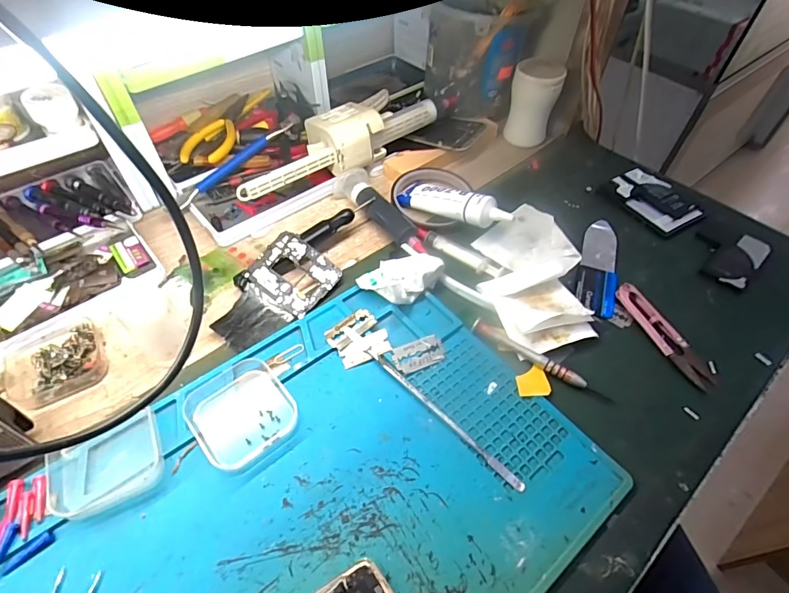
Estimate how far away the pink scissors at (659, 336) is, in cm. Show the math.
Edges: (620, 285), (710, 387)
Actual span across the view ≈ 11.1 cm
Span in pixels = √((710 − 620)² + (387 − 285)²) = 136 px
Focal length ≈ 440 px
Depth = focal length × actual span / span in pixels = 440 × 11.1 / 136 = 35.9 cm
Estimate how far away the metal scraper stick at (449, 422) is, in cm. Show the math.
Edges: (370, 352), (524, 491)
Actual span across the view ≈ 14.8 cm
Span in pixels = √((524 − 370)² + (491 − 352)²) = 207 px
Depth = focal length × actual span / span in pixels = 440 × 14.8 / 207 = 31.5 cm
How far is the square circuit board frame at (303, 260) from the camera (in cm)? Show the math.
Edges: (317, 250), (263, 305)
Actual span across the view ≈ 6.8 cm
Span in pixels = √((317 − 263)² + (305 − 250)²) = 77 px
Depth = focal length × actual span / span in pixels = 440 × 6.8 / 77 = 38.9 cm
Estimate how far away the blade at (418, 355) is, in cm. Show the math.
Edges: (393, 363), (442, 345)
Actual span across the view ≈ 4.1 cm
Span in pixels = √((442 − 393)² + (363 − 345)²) = 52 px
Depth = focal length × actual span / span in pixels = 440 × 4.1 / 52 = 34.7 cm
